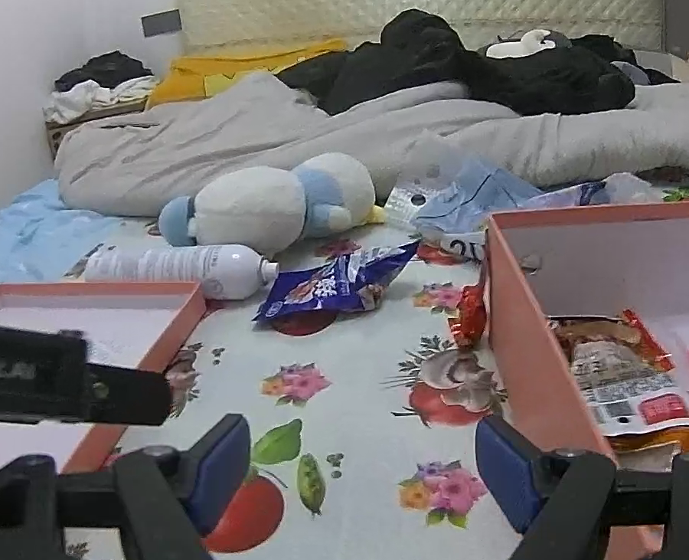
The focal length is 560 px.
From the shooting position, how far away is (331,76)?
1211 millimetres

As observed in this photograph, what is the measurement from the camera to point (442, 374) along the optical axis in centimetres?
46.8

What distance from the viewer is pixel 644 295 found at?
482 mm

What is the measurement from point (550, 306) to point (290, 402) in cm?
24.5

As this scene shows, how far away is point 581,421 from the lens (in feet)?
0.767

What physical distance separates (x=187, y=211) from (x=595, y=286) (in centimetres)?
45.4

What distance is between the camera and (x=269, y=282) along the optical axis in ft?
2.106

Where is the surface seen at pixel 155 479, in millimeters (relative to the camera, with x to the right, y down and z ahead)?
(-30, 31, 82)

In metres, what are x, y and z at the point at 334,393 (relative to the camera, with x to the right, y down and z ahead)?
(-0.008, 0.092, 0.461)

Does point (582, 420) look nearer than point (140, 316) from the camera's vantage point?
Yes

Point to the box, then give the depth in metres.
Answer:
[549, 378], 0.290 metres

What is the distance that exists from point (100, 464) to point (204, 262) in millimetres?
259

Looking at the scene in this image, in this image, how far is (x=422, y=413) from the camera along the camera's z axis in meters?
0.425

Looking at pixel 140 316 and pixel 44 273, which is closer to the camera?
pixel 140 316

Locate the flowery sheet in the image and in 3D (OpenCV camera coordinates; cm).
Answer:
(354, 368), at (0.9, 7.6, 48.7)

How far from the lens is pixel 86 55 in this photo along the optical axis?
82.09 inches

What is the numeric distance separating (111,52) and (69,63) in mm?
210

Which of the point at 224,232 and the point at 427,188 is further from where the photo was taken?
the point at 427,188

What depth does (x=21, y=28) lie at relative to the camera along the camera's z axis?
163.8cm
